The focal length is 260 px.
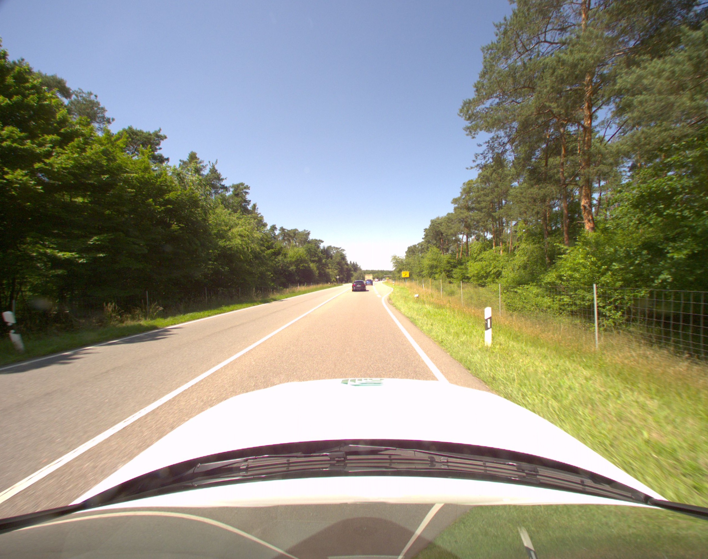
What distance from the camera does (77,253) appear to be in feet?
32.9

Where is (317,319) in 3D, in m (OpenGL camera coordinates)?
(-1.59, -1.59, -10.19)

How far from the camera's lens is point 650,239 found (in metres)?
7.00

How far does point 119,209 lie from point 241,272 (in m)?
15.1

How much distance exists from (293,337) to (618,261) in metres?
9.24

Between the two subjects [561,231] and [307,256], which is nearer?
[561,231]

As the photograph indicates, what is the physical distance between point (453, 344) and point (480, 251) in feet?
136

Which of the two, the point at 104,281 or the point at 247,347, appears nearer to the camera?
the point at 247,347

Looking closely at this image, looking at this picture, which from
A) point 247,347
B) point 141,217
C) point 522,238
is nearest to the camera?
point 247,347

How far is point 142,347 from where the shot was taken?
624cm

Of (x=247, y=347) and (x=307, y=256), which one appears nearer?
(x=247, y=347)

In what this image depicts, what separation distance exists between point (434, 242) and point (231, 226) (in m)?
58.8

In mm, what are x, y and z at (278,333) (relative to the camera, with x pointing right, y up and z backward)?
(-2302, -1583, -7567)

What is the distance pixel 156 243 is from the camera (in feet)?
49.9

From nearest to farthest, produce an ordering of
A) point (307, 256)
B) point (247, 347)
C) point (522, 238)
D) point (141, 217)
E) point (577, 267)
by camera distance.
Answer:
point (247, 347) < point (577, 267) < point (141, 217) < point (522, 238) < point (307, 256)

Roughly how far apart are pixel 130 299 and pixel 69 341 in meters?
10.2

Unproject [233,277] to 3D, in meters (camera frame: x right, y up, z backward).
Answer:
(-12.79, 0.06, -27.02)

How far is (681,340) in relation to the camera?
732 centimetres

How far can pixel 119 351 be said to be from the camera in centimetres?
581

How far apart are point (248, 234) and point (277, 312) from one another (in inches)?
740

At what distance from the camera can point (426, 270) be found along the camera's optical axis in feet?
239

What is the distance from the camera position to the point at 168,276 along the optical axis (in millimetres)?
14835

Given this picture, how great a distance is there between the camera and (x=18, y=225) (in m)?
11.6
